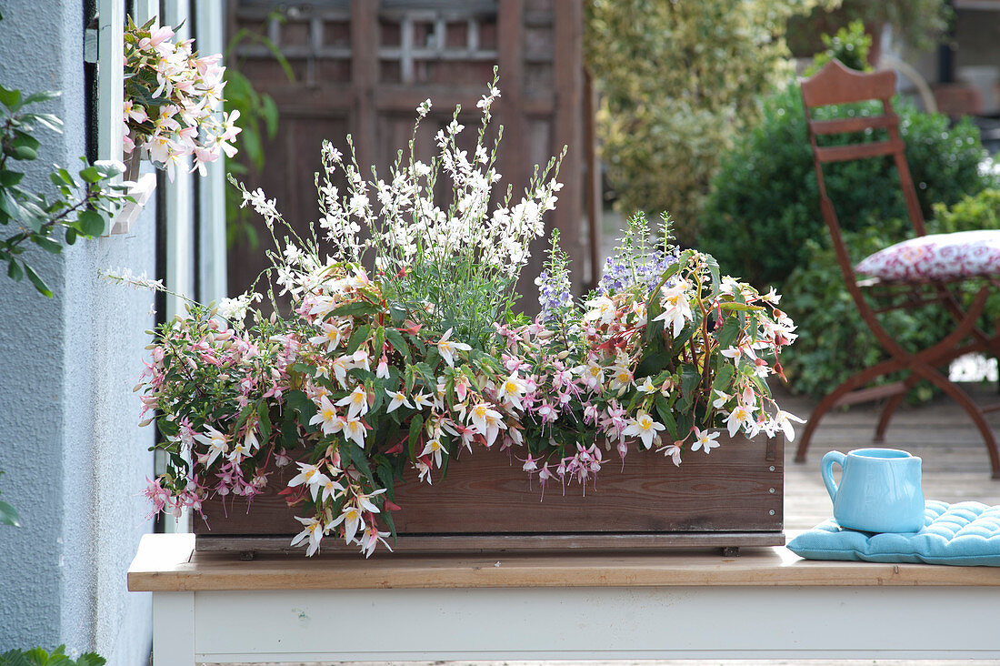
What's the z-distance of the blue ceramic mug from the camera?
A. 395 centimetres
B. 186 centimetres
C. 88 centimetres
-> B
Identify whichever of the chair backrest at (845, 95) and pixel (175, 420) lies farther from the camera.
A. the chair backrest at (845, 95)
B. pixel (175, 420)
-> A
Length of the straight line joining the wooden planter box at (557, 520) and the blue ceramic mug at (875, 489)?
A. 39 centimetres
B. 79 centimetres
-> A
camera to the wooden planter box distance pls
A. 400 centimetres
B. 184 centimetres
-> B
Give me the depth of pixel (524, 333).
A. 85 centimetres
B. 184 centimetres
C. 125 centimetres
-> B
distance from camera to pixel (150, 42)?
A. 374 centimetres
B. 190 centimetres
-> B
Please tell me the depth of pixel (705, 438) as seen from the camera.
A. 321 centimetres
B. 103 centimetres
C. 181 centimetres
-> C
